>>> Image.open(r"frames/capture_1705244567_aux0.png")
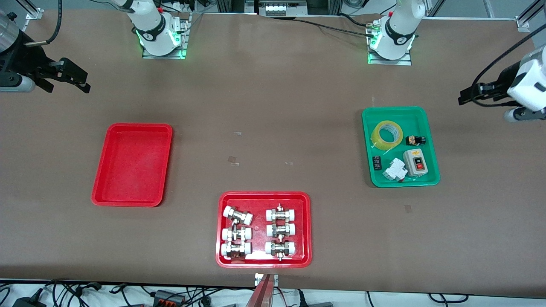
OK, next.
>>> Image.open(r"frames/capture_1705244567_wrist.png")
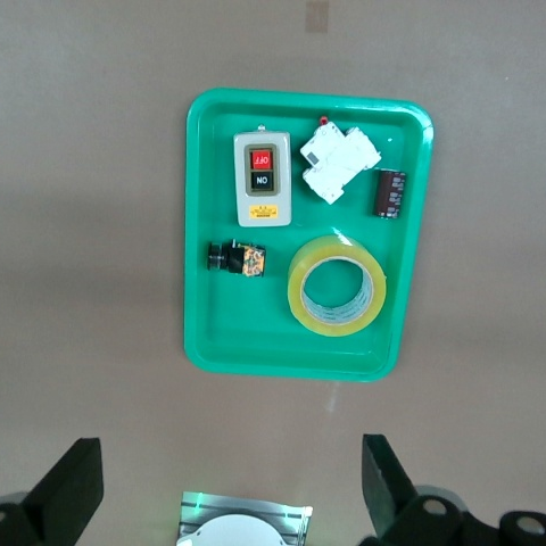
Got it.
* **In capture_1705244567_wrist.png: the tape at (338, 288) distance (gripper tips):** 39.8 cm.
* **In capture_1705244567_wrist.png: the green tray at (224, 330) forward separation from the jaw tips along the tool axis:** 39.9 cm.
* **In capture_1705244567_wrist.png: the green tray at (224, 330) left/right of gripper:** Left.
